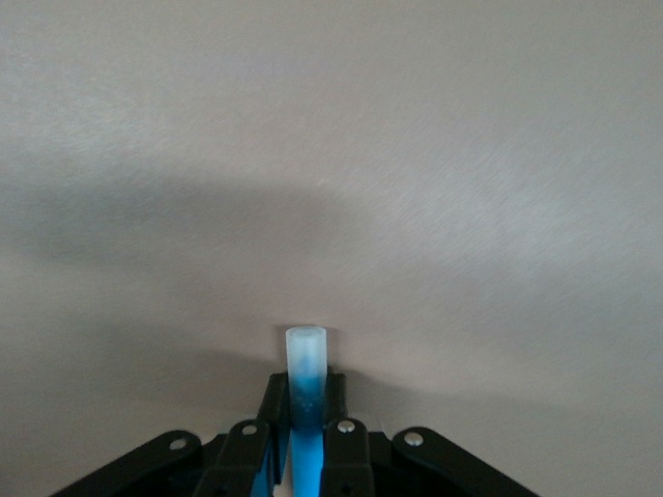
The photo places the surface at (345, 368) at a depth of 16.2 cm.
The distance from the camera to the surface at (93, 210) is 15.3 cm.
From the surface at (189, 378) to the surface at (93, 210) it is 7.5 cm.
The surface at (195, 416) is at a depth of 16.1 cm.
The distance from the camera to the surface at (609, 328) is 16.5 cm.
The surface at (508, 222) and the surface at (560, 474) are 11.1 cm apart.
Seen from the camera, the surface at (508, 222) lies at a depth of 15.9 cm.
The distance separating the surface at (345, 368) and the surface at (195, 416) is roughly 6.4 cm.
